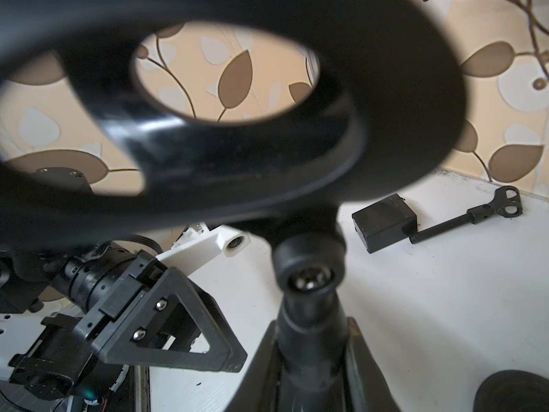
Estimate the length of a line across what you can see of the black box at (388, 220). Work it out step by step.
Real size ≈ 10.4 cm
Opposite edges: (359, 235), (411, 210)
Size in pixels = √((411 - 359)² + (235 - 210)²) = 58 px
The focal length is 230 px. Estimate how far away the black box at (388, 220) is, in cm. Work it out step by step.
Depth = focal length × real size / size in pixels = 230 × 10.4 / 58 = 41.2 cm
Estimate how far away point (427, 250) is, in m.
0.408
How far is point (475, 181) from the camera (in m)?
0.482
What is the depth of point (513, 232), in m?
0.383
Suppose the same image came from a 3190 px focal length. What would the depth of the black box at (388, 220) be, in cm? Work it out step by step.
Depth = focal length × real size / size in pixels = 3190 × 10.4 / 58 = 572.0 cm
